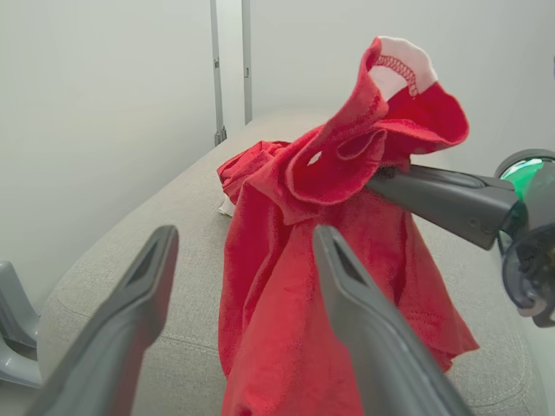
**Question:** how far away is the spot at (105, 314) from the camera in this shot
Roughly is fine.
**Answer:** 7 cm

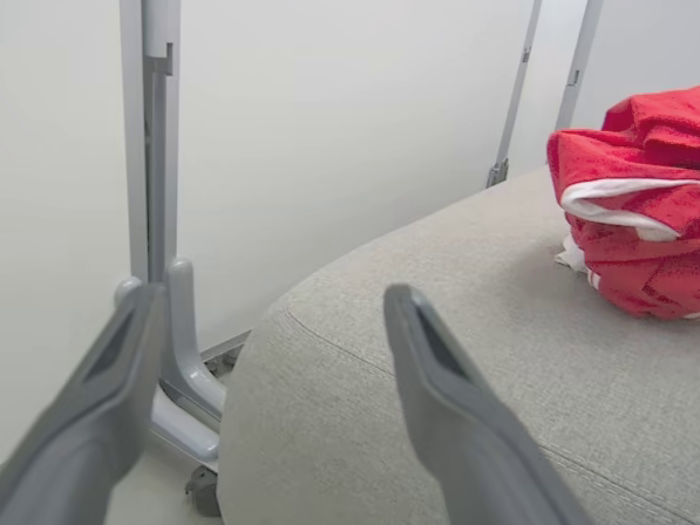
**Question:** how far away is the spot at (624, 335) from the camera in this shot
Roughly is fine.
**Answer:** 41 cm

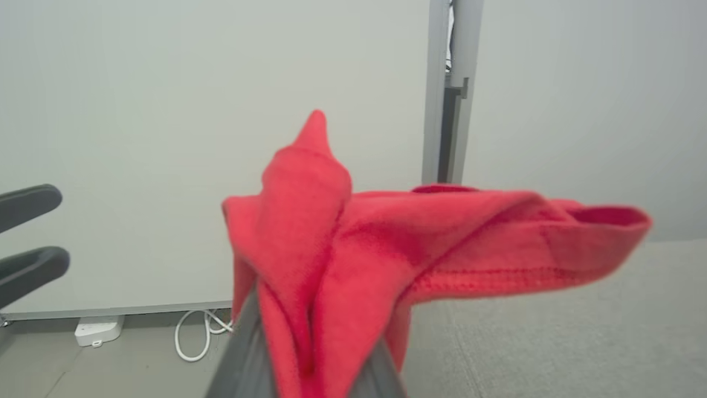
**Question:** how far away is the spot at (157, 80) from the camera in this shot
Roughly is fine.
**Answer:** 56 cm

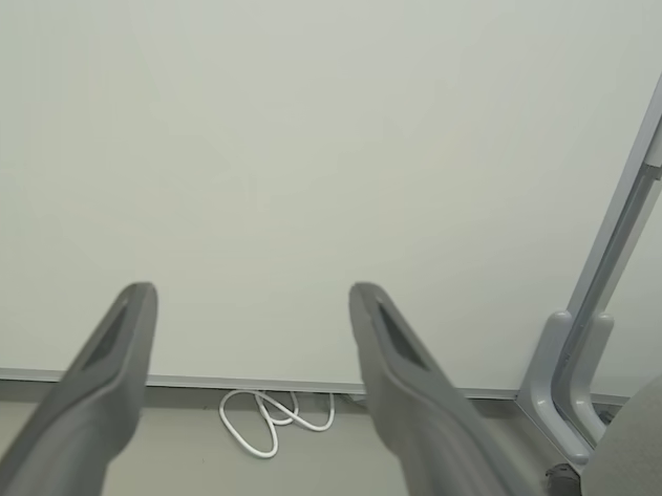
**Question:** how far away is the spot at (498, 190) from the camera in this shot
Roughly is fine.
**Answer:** 77 cm

